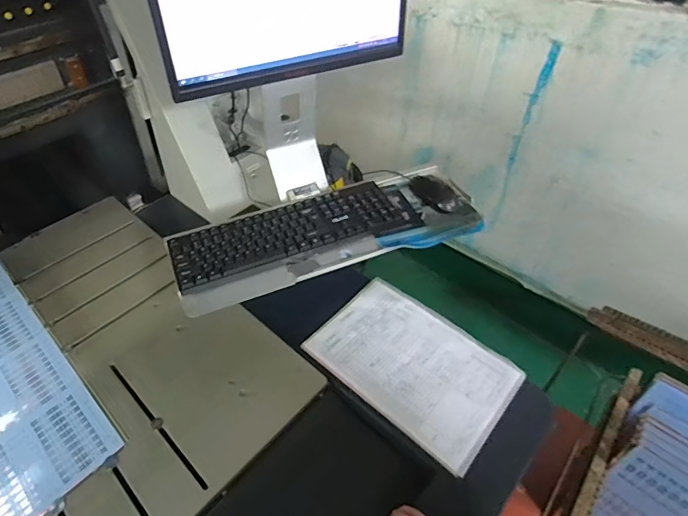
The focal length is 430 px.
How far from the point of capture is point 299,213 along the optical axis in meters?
0.830

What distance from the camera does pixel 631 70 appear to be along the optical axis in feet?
3.829

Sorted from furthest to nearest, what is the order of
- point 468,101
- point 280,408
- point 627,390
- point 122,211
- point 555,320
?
point 555,320 → point 468,101 → point 122,211 → point 627,390 → point 280,408

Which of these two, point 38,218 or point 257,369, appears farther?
point 38,218

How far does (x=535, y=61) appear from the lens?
1.304m

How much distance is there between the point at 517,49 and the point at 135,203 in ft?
3.846

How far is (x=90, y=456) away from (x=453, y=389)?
0.570 m

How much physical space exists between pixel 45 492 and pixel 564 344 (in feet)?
5.645

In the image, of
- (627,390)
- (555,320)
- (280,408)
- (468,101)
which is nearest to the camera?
(280,408)

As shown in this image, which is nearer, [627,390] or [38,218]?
[627,390]

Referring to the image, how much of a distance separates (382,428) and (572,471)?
0.932 ft

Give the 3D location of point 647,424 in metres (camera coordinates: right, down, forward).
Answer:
(0.426, 0.235, 0.693)

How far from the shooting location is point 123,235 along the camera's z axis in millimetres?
954

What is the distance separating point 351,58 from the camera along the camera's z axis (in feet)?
2.549

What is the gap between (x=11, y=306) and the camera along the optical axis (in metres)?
0.795

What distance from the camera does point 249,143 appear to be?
110.9 cm

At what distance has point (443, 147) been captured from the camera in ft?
5.501

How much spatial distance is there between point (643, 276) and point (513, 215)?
1.368ft

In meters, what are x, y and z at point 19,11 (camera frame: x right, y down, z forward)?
(-0.761, -0.579, 0.905)

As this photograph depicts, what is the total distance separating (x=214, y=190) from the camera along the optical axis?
98.7 cm

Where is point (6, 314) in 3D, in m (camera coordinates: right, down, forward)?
(-0.661, 0.111, 0.784)

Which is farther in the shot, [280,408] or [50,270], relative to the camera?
[50,270]

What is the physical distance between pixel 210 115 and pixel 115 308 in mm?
473
